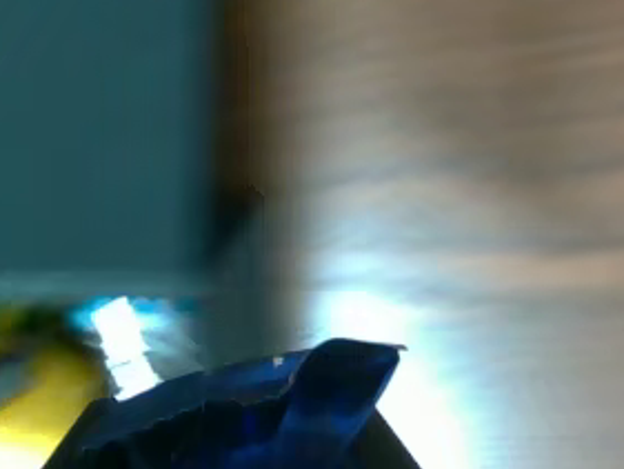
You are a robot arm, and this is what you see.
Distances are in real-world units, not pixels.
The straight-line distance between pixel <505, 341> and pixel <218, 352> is 101 mm.
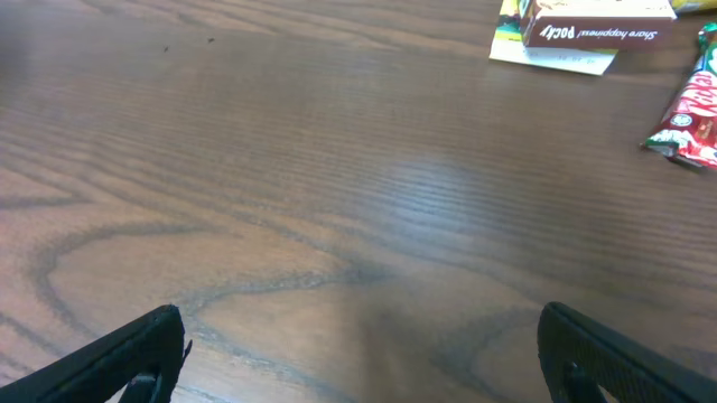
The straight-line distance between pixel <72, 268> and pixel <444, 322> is 207 mm.
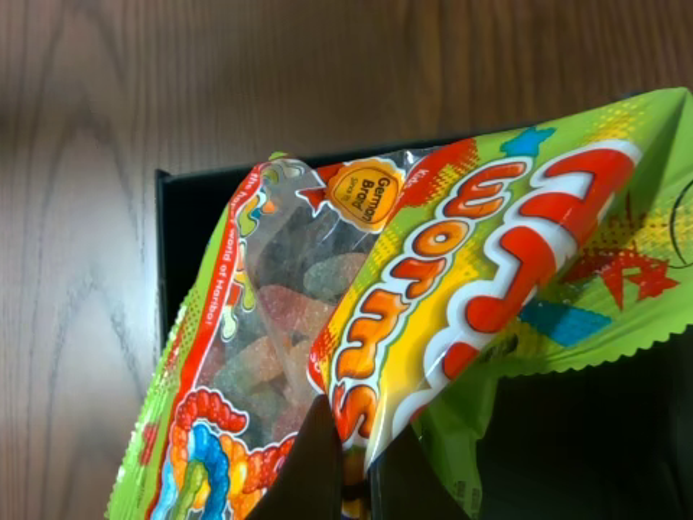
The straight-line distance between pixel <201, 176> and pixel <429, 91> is 137 mm.
